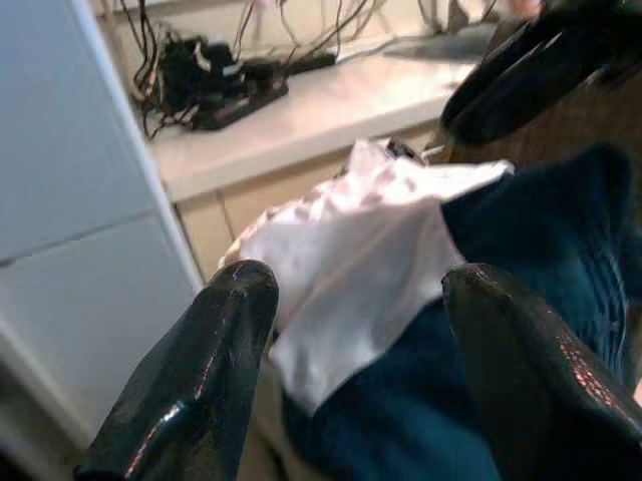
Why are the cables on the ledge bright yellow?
They're mostly black, not yellow.
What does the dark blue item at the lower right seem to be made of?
It seems to be made of soft fabric.
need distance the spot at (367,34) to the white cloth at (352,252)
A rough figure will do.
36 inches
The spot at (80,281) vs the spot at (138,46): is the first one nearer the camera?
Yes
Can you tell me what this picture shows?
Two dark, shiny gripper fingers reach toward a pile of white and dark blue fabric, with a pale ledge holding tangled black cables behind it and a pale panelled surface on the left.
